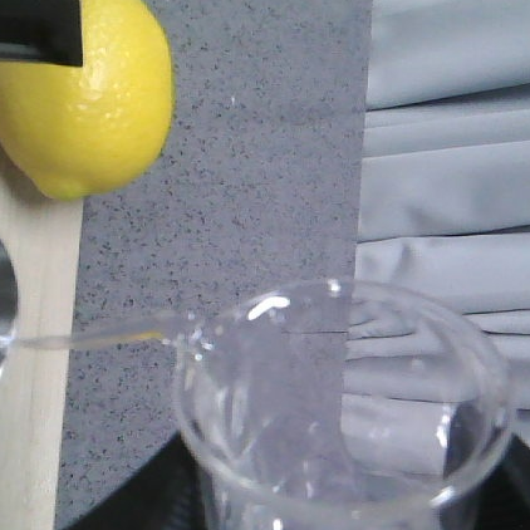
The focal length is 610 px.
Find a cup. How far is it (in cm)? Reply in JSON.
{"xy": [346, 412], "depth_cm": 13.0}
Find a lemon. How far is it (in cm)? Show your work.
Position in the image: (83, 129)
Opposite edges: (11, 156), (168, 46)
Span in pixels = √((168 - 11)² + (156 - 46)²) = 192 px
Physical span ≈ 7.1 cm
Depth = focal length × physical span / span in pixels = 610 × 7.1 / 192 = 22.6 cm
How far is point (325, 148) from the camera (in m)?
0.512
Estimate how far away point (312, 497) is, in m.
0.124
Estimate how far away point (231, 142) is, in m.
0.403
